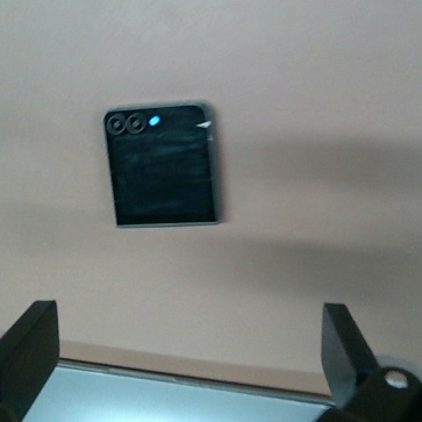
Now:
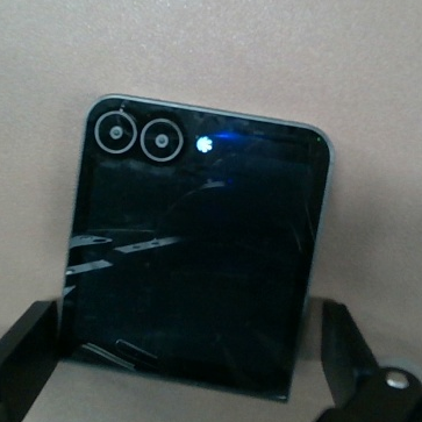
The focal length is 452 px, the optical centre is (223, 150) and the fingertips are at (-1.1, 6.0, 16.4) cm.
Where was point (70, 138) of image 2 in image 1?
[98, 131]
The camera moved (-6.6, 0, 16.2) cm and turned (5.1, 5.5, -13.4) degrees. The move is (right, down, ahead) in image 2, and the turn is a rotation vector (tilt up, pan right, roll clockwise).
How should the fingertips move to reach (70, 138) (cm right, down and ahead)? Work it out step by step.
Match in image 1: (98, 131)
Lens distortion: small
With the camera's turn undone = (98, 131) rotated by (-5.1, -5.5, 13.4) degrees = (54, 137)
Shift in x = 54 - 70 = -16 px
Pixels from centre = 54 - 223 = -169 px
Depth = (focal length * move right - pixels from centre * move ahead) / shift = (452 * (-6.6) - (-169) * 16.2) / (-16) = (-2983.2 - (-2737.8)) / (-16) = -245.4 / (-16) = 15.3 cm
Right of the camera = (x - centre x) * depth / focal length = (70 - 223) * 15.3 / 452 = -5.2 cm
Down from the camera = (y - centre y) * depth / focal length = (138 - 150) * 15.3 / 452 = -0.4 cm
From the fingertips = (right, down, depth) - fingertips = (-5.2, -0.4, 15.3) - (-1.1, 6.0, 16.4) = (-4.1, -6.4, -1.1) cm
Is that point where the fingertips would close? no
